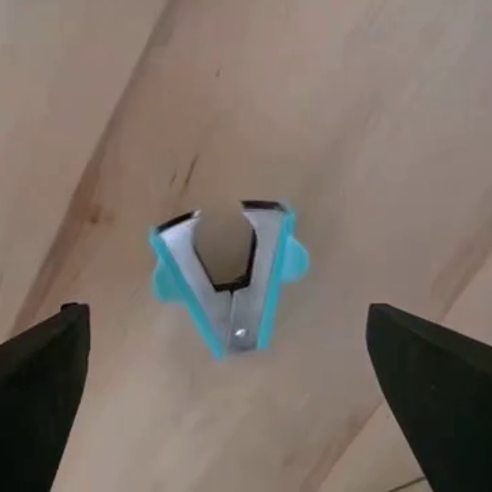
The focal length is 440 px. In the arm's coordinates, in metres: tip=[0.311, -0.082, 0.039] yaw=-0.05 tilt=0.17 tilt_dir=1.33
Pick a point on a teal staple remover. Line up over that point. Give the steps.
Teal staple remover: at (231, 308)
Where the gripper would land: (221, 287)
Error right in the image ~ 0.004 m
Error up in the image ~ -0.007 m
Image right, in the arm's axes = (cos(yaw), sin(yaw)) = (cos(-0.05), sin(-0.05)) = (0.999, -0.050)
Image up, in the arm's axes = (-sin(yaw), cos(yaw)) = (0.050, 0.999)
Move = error right * image right + error up * image up = 0.004 * (0.999, -0.050) + (-0.007) * (0.050, 0.999) = (0.004, -0.007) m
Goal = tip + move = (0.311, -0.082) + (0.004, -0.007) = (0.315, -0.089) m
Length of the move = sqrt(0.004**2 + (-0.007)**2) = 0.008 m
Lined up already (within 0.02 m)? 0.008 < 0.02, so yes
